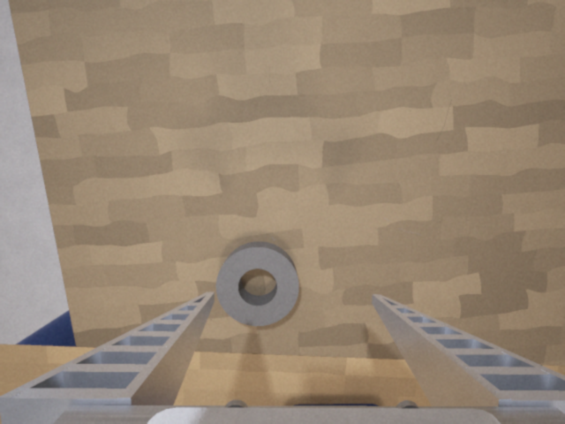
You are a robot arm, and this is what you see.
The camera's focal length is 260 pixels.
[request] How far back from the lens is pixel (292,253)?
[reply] Approximately 23.3 cm
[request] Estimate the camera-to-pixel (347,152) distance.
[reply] Approximately 22.2 cm
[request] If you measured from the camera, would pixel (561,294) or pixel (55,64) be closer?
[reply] Pixel (55,64)
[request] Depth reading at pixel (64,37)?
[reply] Approximately 20.5 cm
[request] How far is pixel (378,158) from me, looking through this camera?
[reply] Approximately 22.4 cm
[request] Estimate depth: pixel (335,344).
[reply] Approximately 24.5 cm
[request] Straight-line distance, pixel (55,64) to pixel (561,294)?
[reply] Approximately 47.9 cm
